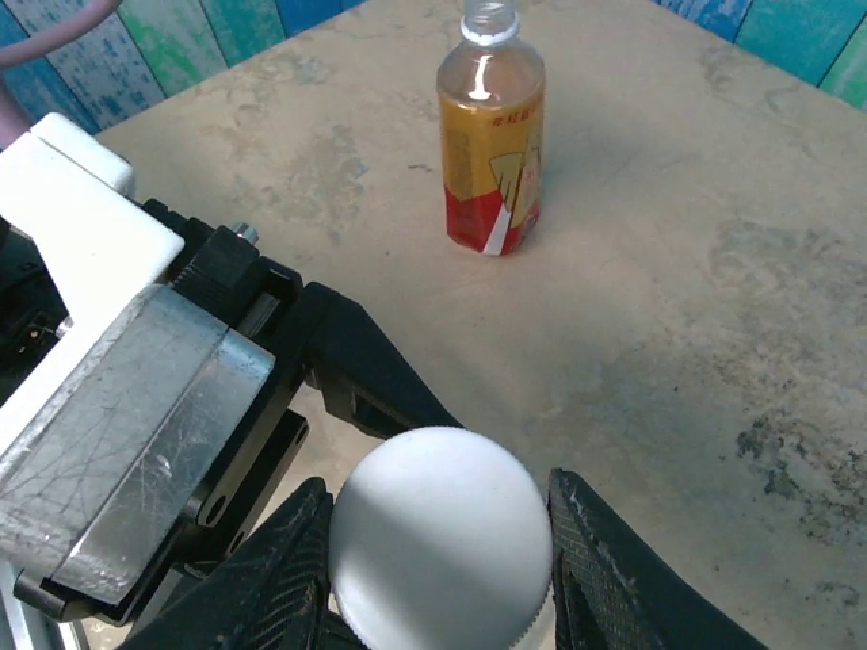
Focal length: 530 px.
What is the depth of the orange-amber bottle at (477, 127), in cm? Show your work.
Real span ≈ 6.2 cm
Edge pixels: (440, 127), (542, 127)
Span in the image = 542 − 440 = 102 px
Distance = focal length × real span ÷ span in the image = 530 × 6.2 ÷ 102 = 32.2 cm
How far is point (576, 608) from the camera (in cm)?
8.0
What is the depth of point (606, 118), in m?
0.482
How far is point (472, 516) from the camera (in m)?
0.088
